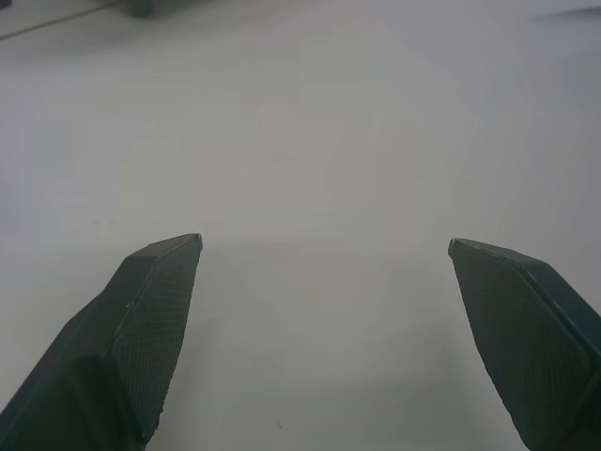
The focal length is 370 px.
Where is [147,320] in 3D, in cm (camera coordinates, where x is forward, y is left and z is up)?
(6.7, 2.8, -1.7)

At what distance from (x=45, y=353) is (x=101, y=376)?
10 millimetres

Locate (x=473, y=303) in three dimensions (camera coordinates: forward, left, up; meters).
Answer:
(0.086, -0.041, -0.018)

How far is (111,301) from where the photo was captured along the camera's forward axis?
6.4 cm

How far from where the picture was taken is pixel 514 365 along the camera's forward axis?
0.072m

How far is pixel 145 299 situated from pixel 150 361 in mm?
12

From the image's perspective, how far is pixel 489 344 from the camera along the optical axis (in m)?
0.079

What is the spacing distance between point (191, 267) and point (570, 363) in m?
0.078

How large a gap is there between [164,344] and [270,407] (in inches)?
1.53

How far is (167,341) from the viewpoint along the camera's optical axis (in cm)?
7.6

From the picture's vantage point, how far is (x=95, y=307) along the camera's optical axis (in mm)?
63

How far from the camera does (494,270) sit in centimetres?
7.9

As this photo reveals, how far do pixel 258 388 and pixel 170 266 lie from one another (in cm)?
4.4

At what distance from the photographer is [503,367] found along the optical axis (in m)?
0.074

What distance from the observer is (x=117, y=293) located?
0.213ft

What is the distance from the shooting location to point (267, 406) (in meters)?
0.097

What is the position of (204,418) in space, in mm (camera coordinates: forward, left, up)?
(91, 24, -47)
